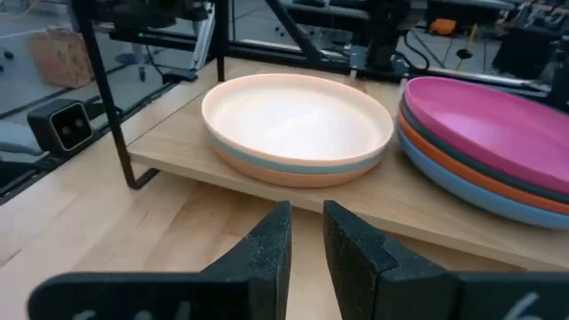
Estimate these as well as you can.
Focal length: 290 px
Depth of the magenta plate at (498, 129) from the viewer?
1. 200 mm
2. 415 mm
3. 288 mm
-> 3. 288 mm
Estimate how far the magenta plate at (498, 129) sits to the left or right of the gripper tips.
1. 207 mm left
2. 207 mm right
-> 2. 207 mm right
